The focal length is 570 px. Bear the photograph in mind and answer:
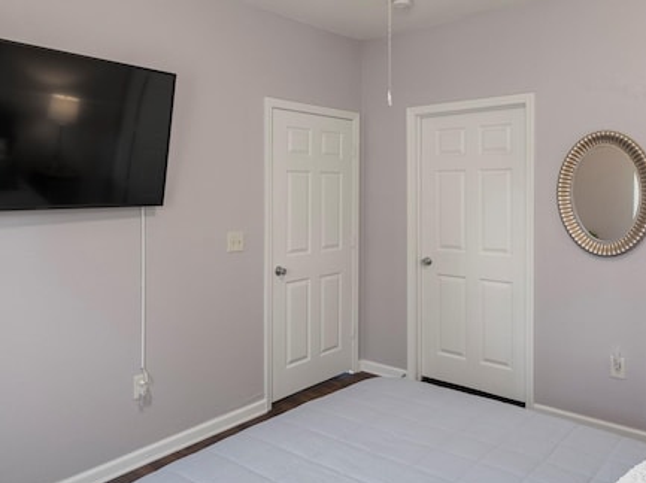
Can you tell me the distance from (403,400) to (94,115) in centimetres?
182

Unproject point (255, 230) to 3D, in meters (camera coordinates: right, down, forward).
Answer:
(-0.41, -0.07, 3.53)

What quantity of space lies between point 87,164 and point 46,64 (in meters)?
0.43

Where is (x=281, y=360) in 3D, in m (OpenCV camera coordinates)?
(-0.27, 0.79, 3.76)

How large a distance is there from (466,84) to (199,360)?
7.81ft

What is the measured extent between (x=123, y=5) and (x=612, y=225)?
9.15ft

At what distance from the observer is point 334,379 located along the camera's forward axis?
4.19 m

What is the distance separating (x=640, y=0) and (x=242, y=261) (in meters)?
2.62

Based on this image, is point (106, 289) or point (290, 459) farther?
point (106, 289)

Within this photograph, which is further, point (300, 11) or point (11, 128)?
point (300, 11)

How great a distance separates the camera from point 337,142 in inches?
160

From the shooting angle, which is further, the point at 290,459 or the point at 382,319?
the point at 382,319

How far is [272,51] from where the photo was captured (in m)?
3.58

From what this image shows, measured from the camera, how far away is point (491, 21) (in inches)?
138

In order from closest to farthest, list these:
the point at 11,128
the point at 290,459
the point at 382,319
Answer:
the point at 290,459 → the point at 11,128 → the point at 382,319

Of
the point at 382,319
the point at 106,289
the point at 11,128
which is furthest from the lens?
the point at 382,319

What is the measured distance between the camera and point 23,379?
2.54 meters

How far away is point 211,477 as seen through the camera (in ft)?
5.57

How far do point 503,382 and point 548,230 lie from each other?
1062 mm

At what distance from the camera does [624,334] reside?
306 cm

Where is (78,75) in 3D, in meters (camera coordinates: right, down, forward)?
(-1.03, -0.70, 2.50)

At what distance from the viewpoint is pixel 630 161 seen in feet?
9.82

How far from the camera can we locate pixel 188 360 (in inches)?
126
